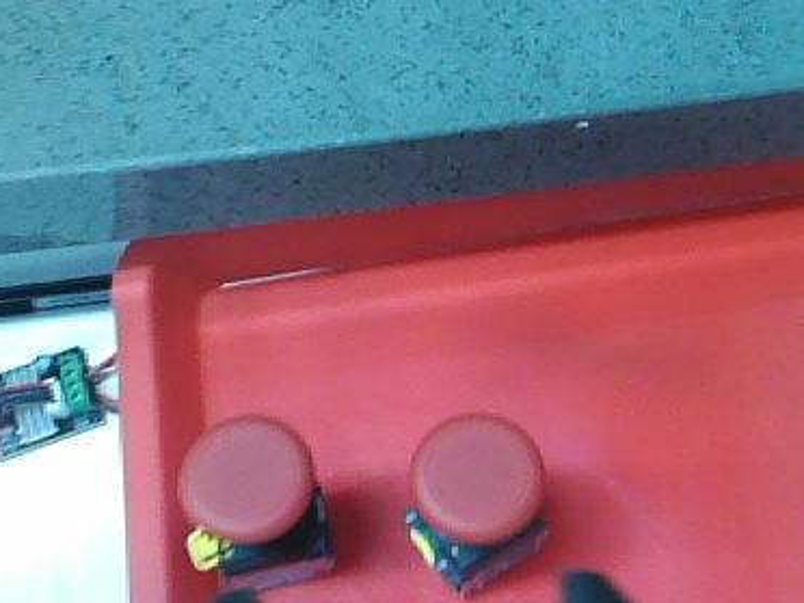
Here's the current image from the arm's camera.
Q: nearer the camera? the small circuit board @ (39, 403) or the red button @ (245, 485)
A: the red button
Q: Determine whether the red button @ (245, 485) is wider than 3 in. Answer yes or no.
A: no
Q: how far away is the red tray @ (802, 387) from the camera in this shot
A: around 0.384 m
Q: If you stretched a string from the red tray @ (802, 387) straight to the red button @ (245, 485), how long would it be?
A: around 0.208 m
